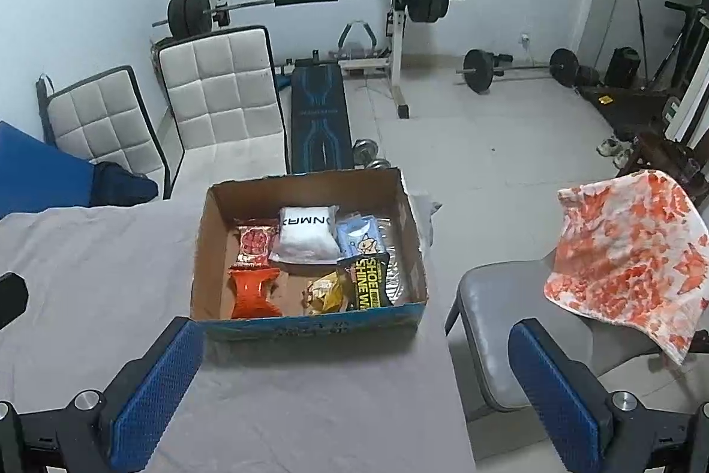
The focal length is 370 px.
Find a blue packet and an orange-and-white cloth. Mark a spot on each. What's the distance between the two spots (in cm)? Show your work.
Blue packet: pixel (358, 233), depth: about 63.9 cm
Orange-and-white cloth: pixel (634, 261), depth: about 69.4 cm
Difference across the image: about 67.4 cm
Depth difference = 69.4 - 63.9 = 5.5 cm
Total distance = sqrt(difference across the image^2 + depth difference^2) = sqrt(67.4^2 + 5.5^2) = 67.6 cm
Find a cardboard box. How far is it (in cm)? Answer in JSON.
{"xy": [375, 193], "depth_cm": 67.4}
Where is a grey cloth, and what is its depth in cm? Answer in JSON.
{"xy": [328, 451], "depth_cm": 44.6}
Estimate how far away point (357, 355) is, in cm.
54.2
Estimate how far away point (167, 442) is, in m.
0.442
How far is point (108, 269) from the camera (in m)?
0.631
